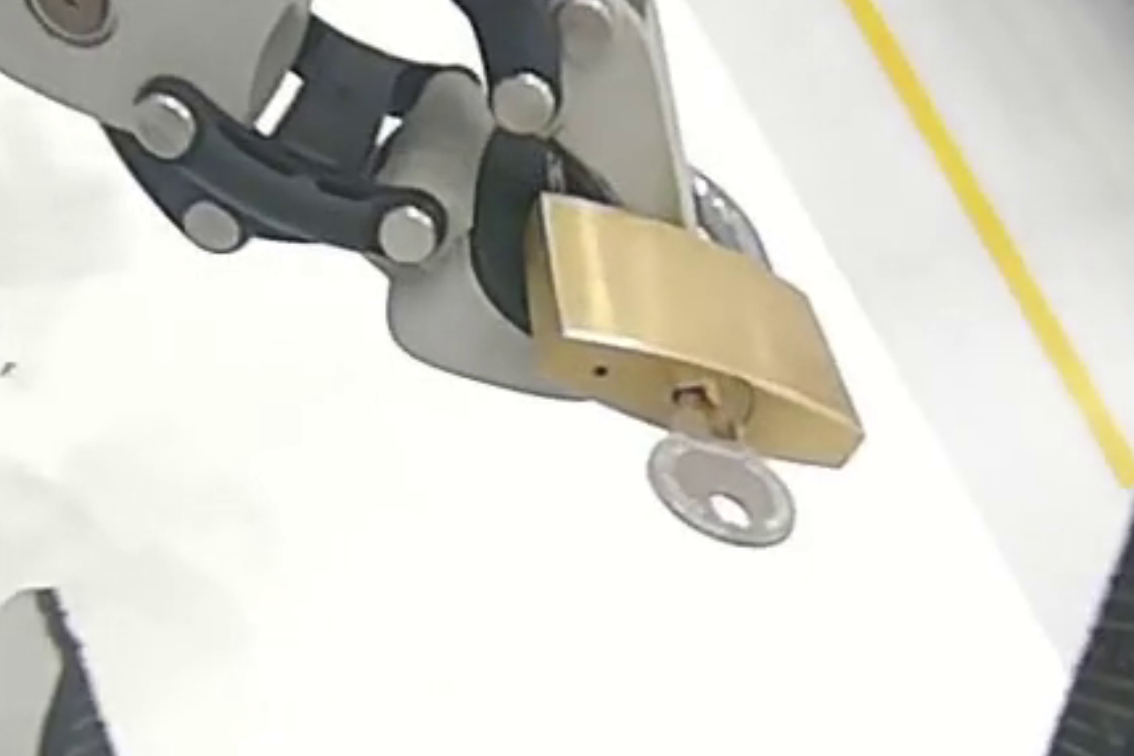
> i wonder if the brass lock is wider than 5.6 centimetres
no
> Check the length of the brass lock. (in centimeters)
~4 centimetres
